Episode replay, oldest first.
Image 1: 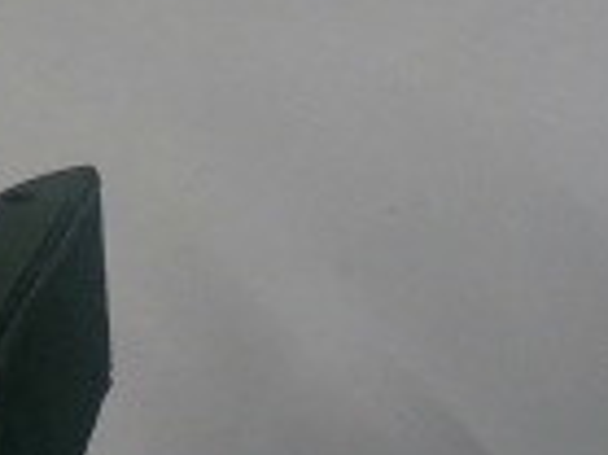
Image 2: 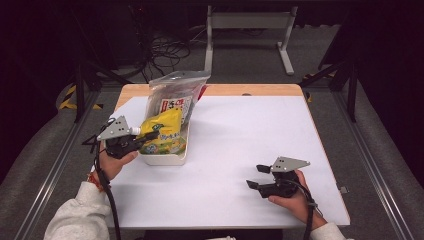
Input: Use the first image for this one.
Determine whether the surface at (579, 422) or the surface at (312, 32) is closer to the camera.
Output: surface at (579, 422)
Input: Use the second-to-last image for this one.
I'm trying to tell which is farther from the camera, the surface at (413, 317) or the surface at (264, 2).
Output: surface at (264, 2)
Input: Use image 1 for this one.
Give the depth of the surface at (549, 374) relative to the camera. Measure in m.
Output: 0.139
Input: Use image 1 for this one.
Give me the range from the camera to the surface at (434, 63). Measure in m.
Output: 0.175
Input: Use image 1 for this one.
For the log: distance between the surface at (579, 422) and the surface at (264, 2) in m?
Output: 0.101
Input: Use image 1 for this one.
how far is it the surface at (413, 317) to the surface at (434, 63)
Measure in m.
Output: 0.053
